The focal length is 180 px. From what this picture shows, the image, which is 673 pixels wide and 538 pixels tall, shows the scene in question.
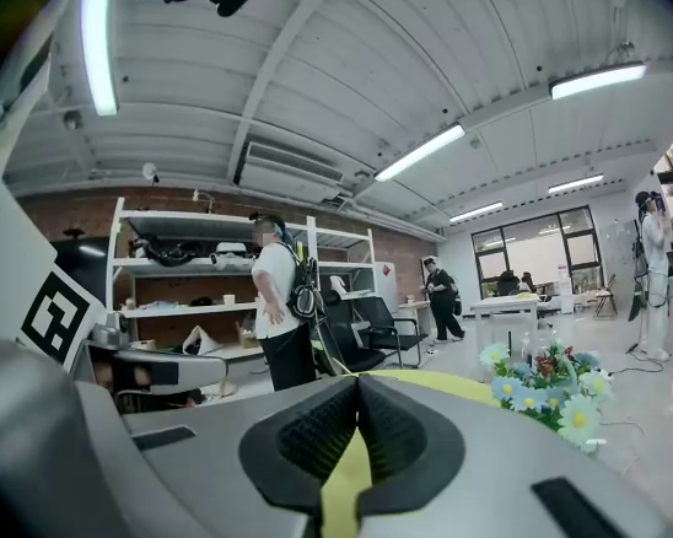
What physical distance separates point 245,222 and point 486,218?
6190 millimetres

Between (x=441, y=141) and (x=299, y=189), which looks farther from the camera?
(x=299, y=189)

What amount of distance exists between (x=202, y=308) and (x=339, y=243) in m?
2.169

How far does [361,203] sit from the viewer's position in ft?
12.793

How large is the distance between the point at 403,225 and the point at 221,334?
13.700 feet

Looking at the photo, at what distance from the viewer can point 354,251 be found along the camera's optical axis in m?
3.539

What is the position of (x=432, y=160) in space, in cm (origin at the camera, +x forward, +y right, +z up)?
(257.5, 151.5, 180.3)

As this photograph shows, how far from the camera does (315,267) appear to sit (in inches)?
52.89

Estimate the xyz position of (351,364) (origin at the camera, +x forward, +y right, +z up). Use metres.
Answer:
(1.464, 0.119, -0.811)

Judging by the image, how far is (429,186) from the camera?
3341 mm

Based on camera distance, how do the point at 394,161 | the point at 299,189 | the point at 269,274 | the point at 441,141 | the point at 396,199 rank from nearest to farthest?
the point at 269,274 → the point at 441,141 → the point at 394,161 → the point at 299,189 → the point at 396,199

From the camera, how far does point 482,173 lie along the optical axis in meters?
2.742

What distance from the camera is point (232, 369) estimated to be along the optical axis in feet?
6.917

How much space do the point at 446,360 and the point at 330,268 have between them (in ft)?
6.992

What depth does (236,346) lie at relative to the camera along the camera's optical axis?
1.816 metres

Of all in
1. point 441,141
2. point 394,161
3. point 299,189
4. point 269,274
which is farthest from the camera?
point 299,189

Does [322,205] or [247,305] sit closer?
[247,305]

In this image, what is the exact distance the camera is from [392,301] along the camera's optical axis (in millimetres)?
3020

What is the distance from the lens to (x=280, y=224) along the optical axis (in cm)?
141.1

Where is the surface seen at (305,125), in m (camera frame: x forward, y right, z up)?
(1.981, -0.411, 1.730)

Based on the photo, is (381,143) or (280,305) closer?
(280,305)

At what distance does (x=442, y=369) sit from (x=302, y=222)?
3014mm

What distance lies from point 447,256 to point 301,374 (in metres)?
5.916
